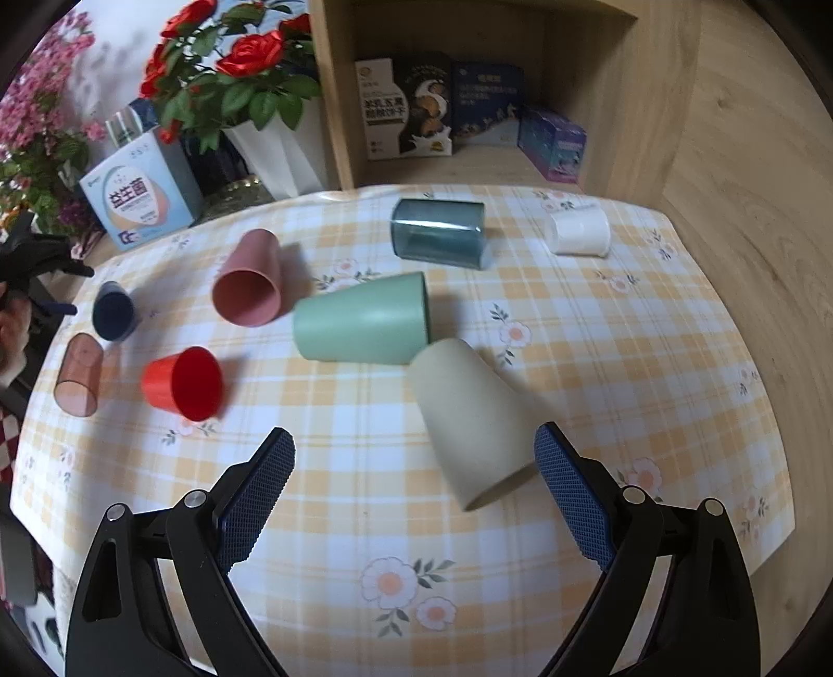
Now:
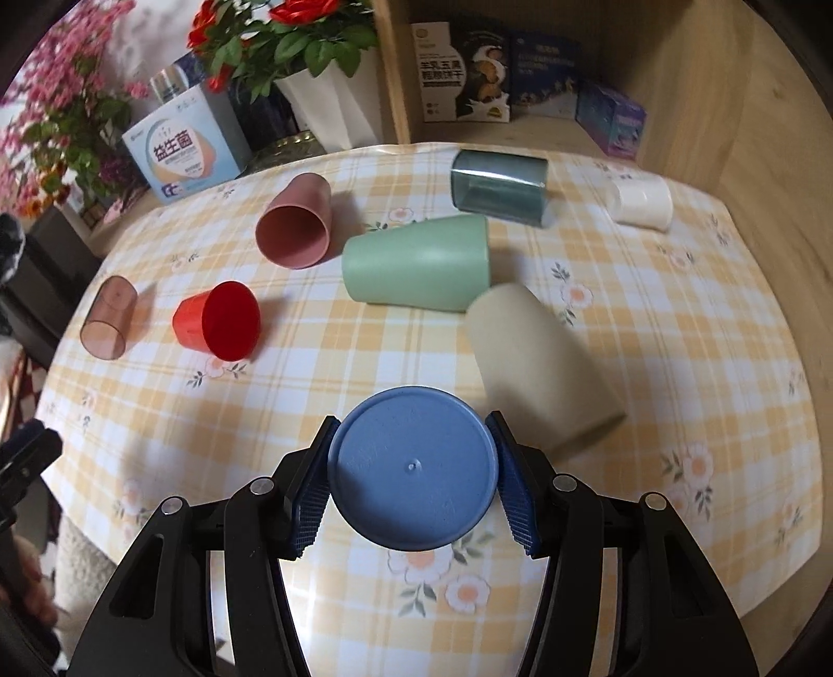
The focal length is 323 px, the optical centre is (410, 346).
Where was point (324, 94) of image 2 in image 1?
[269, 143]
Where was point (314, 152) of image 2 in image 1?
[263, 198]
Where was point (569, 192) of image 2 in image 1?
[509, 228]
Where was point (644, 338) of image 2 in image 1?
[583, 368]
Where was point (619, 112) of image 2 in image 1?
[559, 138]
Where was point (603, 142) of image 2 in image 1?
[544, 168]
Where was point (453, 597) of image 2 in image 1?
[424, 618]
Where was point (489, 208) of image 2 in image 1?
[429, 255]
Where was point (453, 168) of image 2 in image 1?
[393, 219]
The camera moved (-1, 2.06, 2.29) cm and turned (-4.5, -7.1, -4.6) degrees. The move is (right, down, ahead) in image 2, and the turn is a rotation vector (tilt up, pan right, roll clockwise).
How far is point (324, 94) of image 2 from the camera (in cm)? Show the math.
In image 1: (269, 143)
Lens distortion: too large to triangulate
Estimated depth: about 33.0 cm
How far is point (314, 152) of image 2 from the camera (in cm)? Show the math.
In image 1: (263, 198)
Lens distortion: too large to triangulate
Estimated depth: about 52.2 cm
